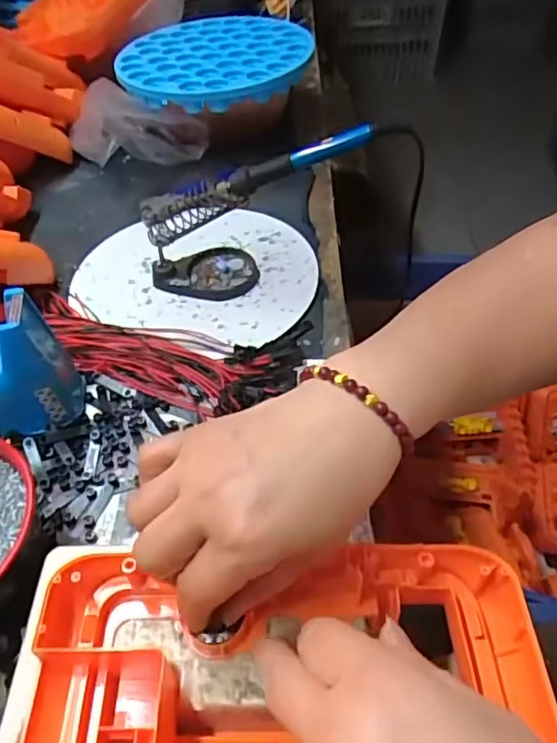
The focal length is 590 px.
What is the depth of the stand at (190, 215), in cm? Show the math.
Edges: (151, 268), (257, 268)
True size ~ 9.6 cm
Size in pixels = 257 - 151 = 106 px
Distance = focal length * true size / size in pixels = 590 * 9.6 / 106 = 53.4 cm
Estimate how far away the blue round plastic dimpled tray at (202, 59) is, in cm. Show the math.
Edges: (113, 69), (312, 58)
True size ~ 23.3 cm
Size in pixels = sqrt((312 - 113)**2 + (69 - 58)**2) = 199 px
Distance = focal length * true size / size in pixels = 590 * 23.3 / 199 = 69.1 cm
